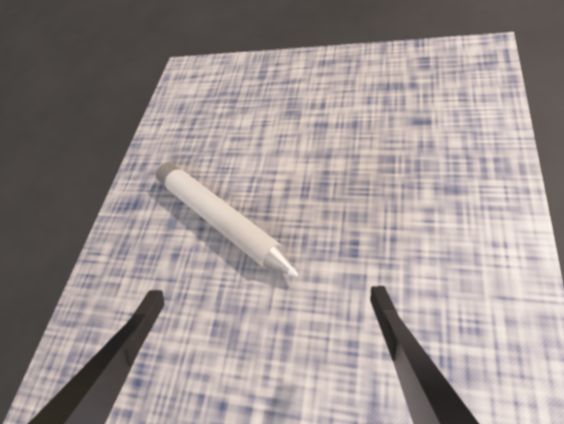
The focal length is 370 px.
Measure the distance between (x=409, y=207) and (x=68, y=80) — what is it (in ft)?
1.164

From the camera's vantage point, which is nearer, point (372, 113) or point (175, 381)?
point (175, 381)

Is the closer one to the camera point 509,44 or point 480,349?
point 480,349

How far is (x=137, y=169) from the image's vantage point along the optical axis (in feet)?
0.949

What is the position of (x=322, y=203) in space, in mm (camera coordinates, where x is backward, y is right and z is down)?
(-237, 26, -6)

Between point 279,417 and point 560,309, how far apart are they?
0.490 feet

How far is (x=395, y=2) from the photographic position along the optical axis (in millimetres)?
325

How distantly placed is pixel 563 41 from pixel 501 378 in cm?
24.3

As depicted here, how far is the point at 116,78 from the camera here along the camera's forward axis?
0.358 metres

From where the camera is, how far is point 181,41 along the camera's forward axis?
0.366 meters

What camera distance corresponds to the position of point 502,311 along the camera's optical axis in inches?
7.17

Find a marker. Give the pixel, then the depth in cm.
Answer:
(225,219), 22.7 cm

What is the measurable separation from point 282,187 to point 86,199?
155 millimetres

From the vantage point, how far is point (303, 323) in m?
0.202

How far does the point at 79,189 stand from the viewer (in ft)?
0.962

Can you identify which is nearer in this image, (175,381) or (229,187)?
(175,381)

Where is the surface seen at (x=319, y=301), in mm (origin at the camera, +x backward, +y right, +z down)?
(-206, 21, 50)

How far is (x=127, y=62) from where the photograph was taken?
36.8 centimetres
